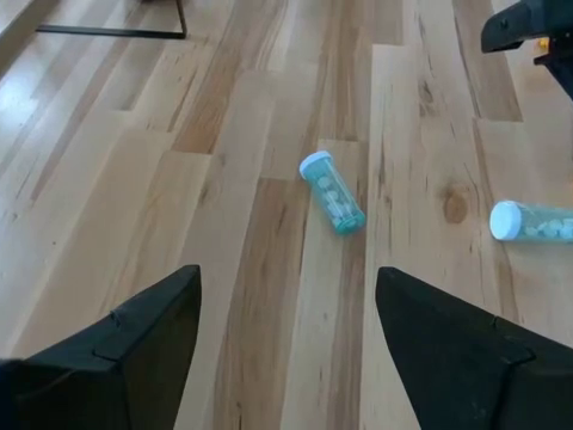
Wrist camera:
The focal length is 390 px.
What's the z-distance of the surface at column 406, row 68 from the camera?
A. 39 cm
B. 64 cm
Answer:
A
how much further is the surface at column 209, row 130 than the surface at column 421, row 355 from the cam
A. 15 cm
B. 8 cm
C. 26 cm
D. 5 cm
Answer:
C
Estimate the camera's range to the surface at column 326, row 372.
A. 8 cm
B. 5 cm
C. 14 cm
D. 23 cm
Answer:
D
